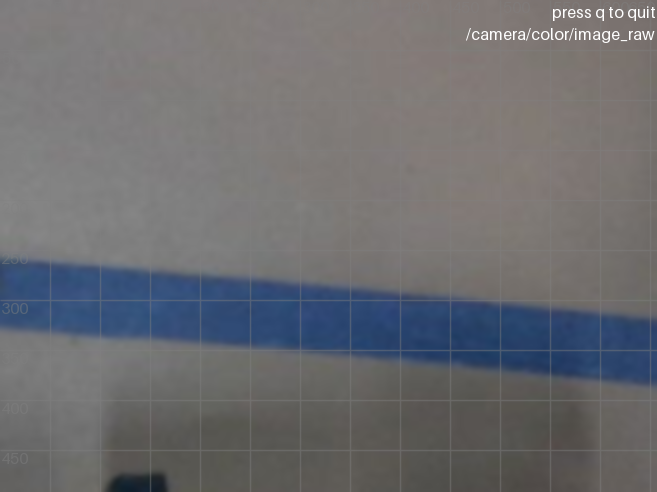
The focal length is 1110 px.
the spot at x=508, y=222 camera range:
0.159 m
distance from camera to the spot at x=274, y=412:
0.162 m
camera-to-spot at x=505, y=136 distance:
0.158 m
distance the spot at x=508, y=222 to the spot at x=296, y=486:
0.049 m
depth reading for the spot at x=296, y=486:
0.164 m
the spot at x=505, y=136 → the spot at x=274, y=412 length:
0.052 m
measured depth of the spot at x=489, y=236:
0.160 m
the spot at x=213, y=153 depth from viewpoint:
0.158 m
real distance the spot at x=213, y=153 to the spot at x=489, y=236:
0.041 m
